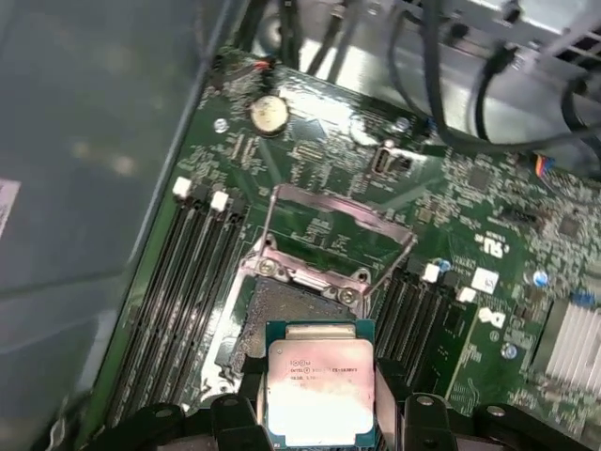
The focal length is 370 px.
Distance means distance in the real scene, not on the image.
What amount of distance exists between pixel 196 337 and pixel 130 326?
3.7 cm

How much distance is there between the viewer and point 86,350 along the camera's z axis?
0.19 meters

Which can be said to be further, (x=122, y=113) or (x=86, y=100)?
(x=122, y=113)

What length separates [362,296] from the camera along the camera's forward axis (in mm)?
205

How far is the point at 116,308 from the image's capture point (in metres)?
0.20

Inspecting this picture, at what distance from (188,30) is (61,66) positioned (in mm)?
82

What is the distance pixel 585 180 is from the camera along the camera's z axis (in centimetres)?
21.1

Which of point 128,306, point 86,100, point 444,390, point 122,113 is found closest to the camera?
point 86,100

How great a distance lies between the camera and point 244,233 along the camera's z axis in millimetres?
207

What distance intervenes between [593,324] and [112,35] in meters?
0.26

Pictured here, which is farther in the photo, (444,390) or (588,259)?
(588,259)

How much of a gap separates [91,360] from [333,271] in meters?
0.14

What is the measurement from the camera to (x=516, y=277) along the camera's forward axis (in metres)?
0.21

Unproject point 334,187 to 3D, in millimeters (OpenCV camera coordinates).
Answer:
(20, -24, 209)

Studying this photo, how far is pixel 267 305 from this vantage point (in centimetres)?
20.3

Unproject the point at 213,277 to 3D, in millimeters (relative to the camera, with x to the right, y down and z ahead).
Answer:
(-46, 25, 202)

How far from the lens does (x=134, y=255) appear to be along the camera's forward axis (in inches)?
7.84
